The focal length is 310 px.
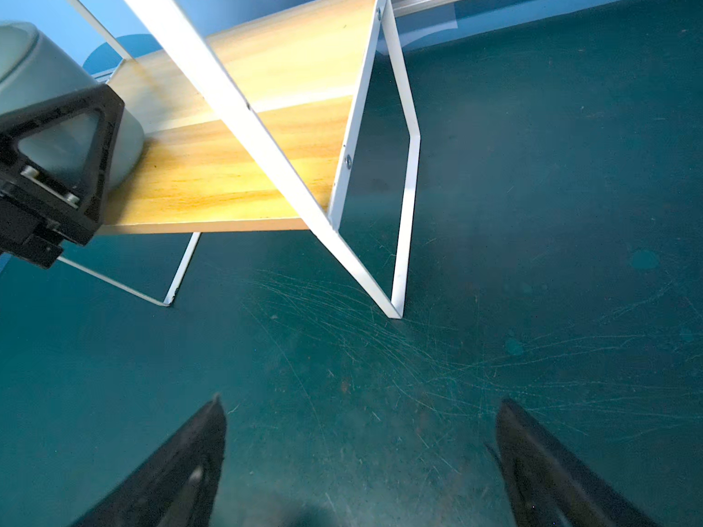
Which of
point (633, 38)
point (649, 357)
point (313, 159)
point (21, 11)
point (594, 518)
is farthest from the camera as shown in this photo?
point (21, 11)

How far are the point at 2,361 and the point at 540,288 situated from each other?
2.226ft

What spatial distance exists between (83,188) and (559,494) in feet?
0.825

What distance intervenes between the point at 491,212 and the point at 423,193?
0.237ft

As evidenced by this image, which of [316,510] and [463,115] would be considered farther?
[463,115]

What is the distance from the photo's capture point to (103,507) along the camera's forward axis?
64mm

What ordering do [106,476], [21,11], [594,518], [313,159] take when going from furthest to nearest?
1. [21,11]
2. [106,476]
3. [313,159]
4. [594,518]

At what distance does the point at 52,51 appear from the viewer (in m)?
0.180

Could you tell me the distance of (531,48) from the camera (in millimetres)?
376

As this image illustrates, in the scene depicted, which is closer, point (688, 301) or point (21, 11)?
point (688, 301)

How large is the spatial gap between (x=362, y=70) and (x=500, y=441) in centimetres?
19.9

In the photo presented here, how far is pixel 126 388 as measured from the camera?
349 millimetres

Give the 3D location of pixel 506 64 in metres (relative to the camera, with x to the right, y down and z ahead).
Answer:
(0.194, -0.233, 0.378)

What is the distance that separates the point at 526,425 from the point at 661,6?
19.94 inches

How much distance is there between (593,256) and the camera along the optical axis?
255 mm

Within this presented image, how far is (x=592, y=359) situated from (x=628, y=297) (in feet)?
0.182

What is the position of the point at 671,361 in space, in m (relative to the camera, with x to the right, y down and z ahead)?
(0.220, 0.063, 0.212)

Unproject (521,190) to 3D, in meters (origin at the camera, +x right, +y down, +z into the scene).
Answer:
(0.167, -0.068, 0.300)

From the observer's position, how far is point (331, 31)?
226 millimetres

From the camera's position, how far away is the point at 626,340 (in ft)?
0.739

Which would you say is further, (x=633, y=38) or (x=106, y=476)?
(x=633, y=38)

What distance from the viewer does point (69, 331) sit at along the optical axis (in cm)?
42.0

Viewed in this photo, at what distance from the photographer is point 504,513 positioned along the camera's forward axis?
20.8cm
